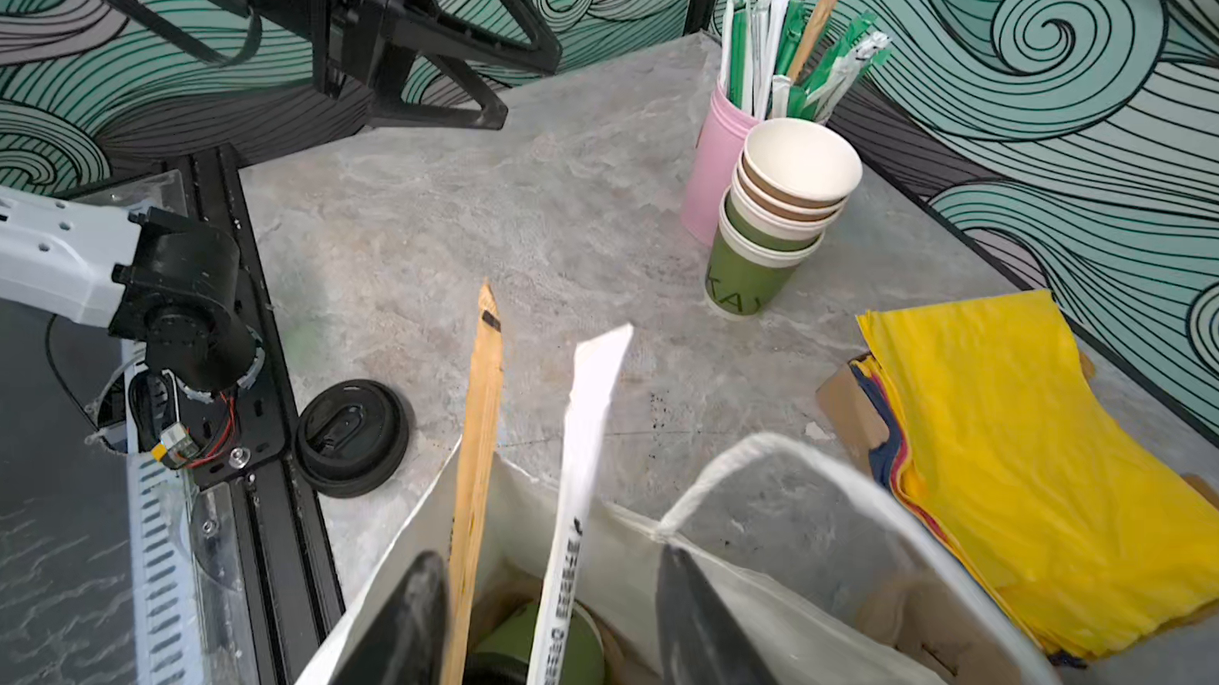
Question: gripper aperture needed for the loose black lid at (351, 438)?
1) 5 centimetres
2) 9 centimetres
Answer: 2

